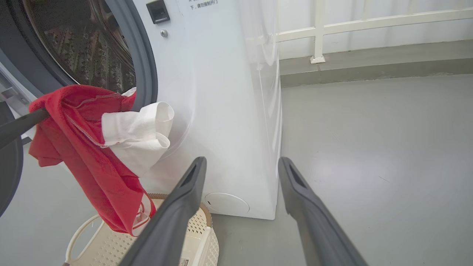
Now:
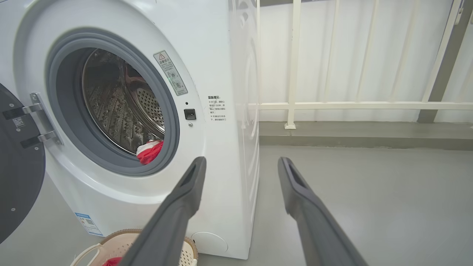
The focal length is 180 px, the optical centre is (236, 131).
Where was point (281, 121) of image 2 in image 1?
[306, 56]
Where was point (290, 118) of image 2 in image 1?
[318, 47]
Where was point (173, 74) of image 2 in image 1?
out of view
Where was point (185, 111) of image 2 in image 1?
[149, 6]
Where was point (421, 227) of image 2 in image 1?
out of view
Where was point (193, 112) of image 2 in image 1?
[163, 6]
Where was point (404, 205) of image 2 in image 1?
out of view
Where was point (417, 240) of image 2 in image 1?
out of view
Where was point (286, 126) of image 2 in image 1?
[312, 60]
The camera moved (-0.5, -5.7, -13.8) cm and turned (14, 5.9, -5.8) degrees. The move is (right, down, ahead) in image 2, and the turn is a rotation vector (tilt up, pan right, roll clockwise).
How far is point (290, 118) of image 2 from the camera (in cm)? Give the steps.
Same point in image 1: (318, 47)
Lens distortion: small
Corrected for the turn = (318, 47) rotated by (-14, -5.9, 5.8) degrees = (297, 105)
Parallax in y = 105 - 118 = -13 px
Pixels from centre = 105 - 131 = -26 px
Depth = (focal length * move down - pixels from centre * move ahead) / parallax = (180 * (-5.7) - (-26) * (-13.8)) / (-13) = (-1026 - 358.8) / (-13) = -1384.8 / (-13) = 106.5 cm
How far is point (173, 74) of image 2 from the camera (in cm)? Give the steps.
Same point in image 1: out of view, so can't triangulate
Depth ~ 32.0 cm
